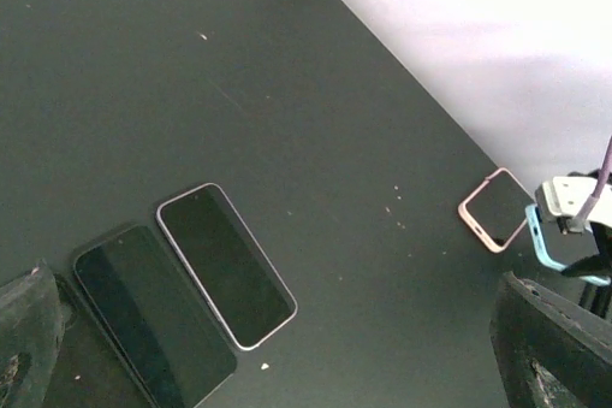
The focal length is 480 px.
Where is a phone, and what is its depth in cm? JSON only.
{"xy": [244, 291], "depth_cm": 41.7}
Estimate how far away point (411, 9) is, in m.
0.790
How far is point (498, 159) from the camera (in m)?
0.784
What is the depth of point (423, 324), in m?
0.489
